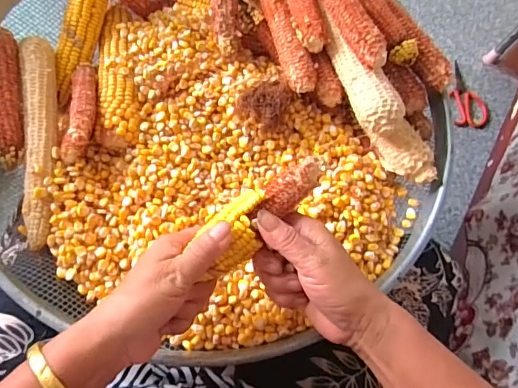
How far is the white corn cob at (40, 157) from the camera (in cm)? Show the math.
Edges: (37, 36), (41, 248)
Physical span: about 22.1 cm
Span in pixels = sqrt((41 - 37)^2 + (248 - 36)^2) = 212 px
Focal length: about 420 px
Depth = focal length * physical span / span in pixels = 420 * 22.1 / 212 = 43.8 cm
